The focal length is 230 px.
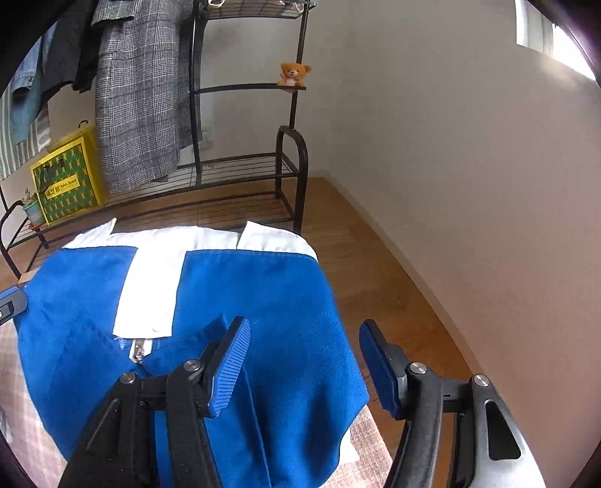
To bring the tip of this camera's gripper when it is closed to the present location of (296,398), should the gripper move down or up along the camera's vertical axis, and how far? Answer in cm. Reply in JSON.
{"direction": "down", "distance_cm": 4.8}

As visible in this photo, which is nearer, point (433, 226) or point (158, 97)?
point (158, 97)

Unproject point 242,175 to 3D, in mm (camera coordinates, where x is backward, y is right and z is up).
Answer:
(-901, -245, 370)

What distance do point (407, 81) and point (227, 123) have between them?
2.668 ft

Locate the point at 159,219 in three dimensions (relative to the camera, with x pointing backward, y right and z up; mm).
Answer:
(-891, -631, 200)

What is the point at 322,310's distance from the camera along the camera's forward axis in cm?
16.5

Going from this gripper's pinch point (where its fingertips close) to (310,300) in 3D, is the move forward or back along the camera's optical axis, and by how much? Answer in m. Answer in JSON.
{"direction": "forward", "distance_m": 0.041}

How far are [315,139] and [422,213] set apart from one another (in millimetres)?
745

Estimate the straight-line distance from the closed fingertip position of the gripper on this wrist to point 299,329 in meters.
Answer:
0.028

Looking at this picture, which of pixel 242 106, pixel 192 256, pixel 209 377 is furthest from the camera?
pixel 242 106

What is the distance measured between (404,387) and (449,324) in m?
0.776

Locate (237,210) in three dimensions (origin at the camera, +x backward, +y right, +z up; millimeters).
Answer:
(-968, -275, 232)

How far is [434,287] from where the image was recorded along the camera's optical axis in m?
0.730

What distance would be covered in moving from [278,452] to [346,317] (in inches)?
23.67

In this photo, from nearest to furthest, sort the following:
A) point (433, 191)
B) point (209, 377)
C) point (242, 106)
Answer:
1. point (209, 377)
2. point (433, 191)
3. point (242, 106)

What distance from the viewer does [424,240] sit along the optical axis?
0.742 metres

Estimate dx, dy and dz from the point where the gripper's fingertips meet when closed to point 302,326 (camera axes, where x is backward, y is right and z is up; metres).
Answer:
(-0.028, 0.000, -0.006)

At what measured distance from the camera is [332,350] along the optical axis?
14.4cm

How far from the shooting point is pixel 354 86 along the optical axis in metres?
0.840

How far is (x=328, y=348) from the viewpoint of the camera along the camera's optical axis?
0.145 meters

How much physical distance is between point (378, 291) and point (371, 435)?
24.18 inches

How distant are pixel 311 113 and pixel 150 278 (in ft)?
3.852

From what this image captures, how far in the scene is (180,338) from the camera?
5.95 inches

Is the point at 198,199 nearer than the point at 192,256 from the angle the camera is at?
No

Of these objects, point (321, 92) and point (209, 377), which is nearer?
point (209, 377)

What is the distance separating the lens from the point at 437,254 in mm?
692

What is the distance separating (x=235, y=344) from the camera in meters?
0.100
